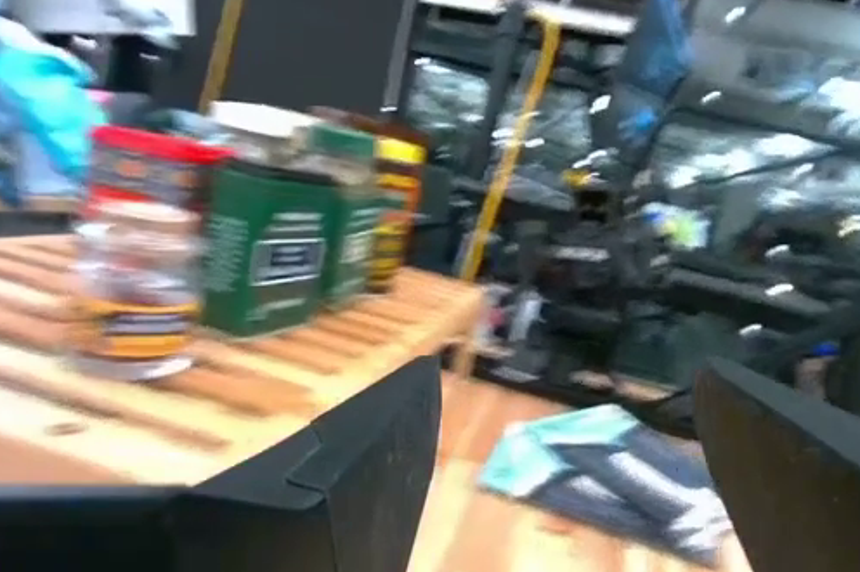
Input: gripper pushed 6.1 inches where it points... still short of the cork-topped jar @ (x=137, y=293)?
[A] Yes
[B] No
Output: [B]
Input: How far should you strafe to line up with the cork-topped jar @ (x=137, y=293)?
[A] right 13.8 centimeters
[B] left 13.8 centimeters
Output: [B]
